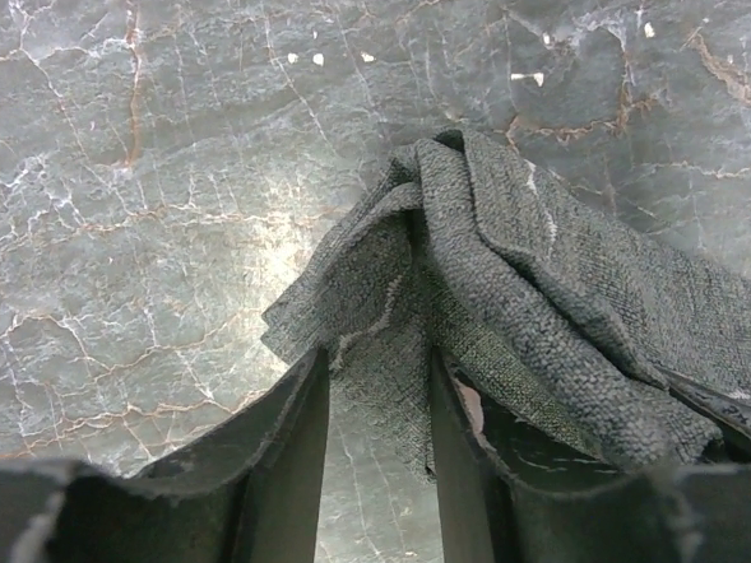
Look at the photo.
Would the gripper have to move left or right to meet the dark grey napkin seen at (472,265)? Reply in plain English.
The answer is right.
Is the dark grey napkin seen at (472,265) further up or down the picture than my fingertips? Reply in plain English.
In the picture, the dark grey napkin seen at (472,265) appears further up.
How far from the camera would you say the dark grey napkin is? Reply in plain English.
Its depth is about 4.5 inches.
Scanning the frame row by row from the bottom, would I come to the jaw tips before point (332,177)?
Yes.
